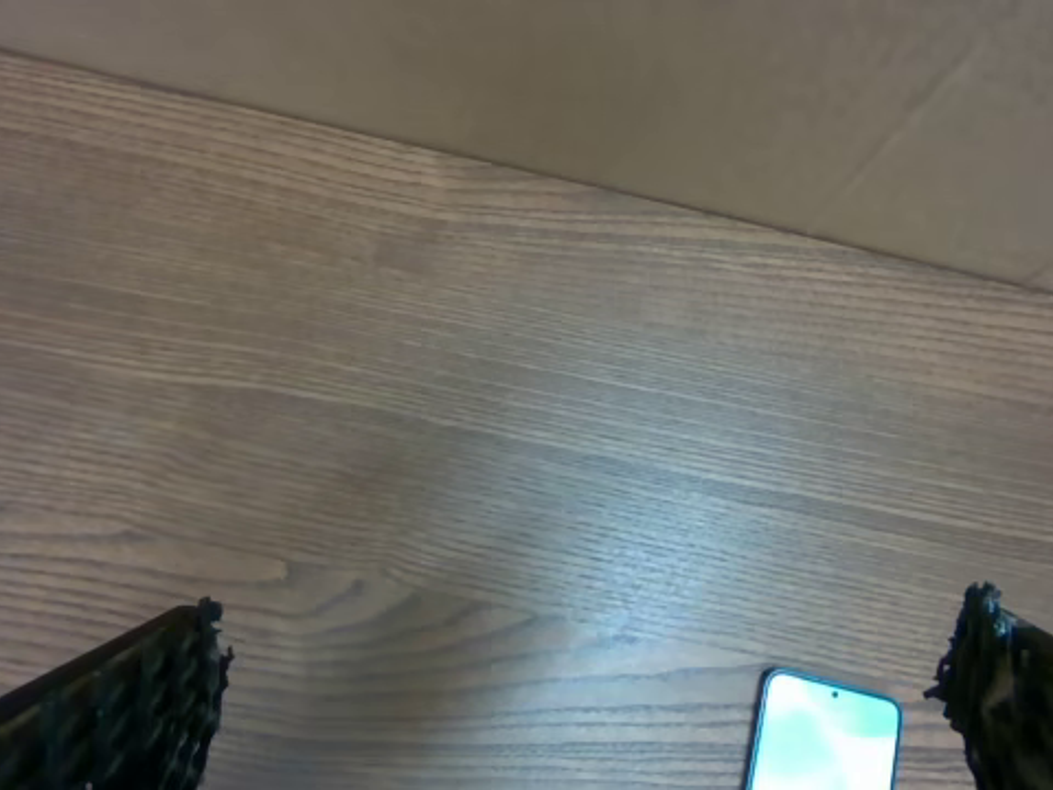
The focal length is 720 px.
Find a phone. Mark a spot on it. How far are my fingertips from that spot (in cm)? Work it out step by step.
Where the fingertips would meet: pixel (556, 649), depth ≈ 9.5 cm
Phone: pixel (828, 725), depth ≈ 37.2 cm
Forward = object depth − fingertip depth = 37.2 − 9.5 = 27.7 cm
Right of the fingertips ≈ 14.0 cm
Down from the fingertips ≈ 13.9 cm
Distance = √(forward² + right² + down²) = √(27.7² + 14.0² + 13.9²) = 34.0 cm
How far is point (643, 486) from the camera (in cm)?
40.0
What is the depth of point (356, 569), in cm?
37.5
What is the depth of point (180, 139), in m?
0.424
